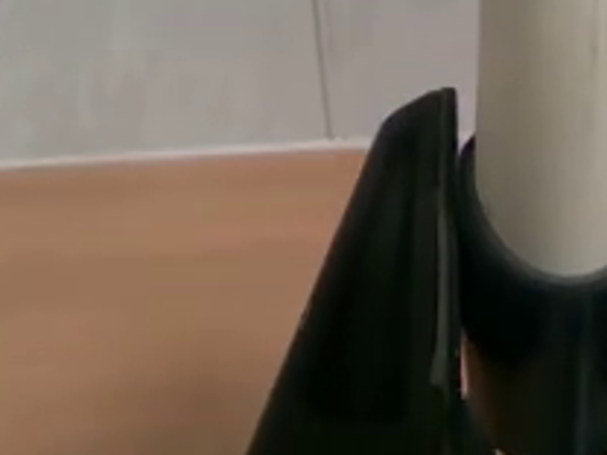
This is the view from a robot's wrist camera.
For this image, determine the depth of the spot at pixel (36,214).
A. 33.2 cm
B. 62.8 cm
B
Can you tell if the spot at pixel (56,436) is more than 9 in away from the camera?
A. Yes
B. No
A
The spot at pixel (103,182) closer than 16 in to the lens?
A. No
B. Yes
A
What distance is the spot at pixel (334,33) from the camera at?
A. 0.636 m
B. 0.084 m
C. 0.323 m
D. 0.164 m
A
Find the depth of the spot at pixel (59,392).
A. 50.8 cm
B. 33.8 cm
A
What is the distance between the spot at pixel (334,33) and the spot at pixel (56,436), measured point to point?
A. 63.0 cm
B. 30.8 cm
B
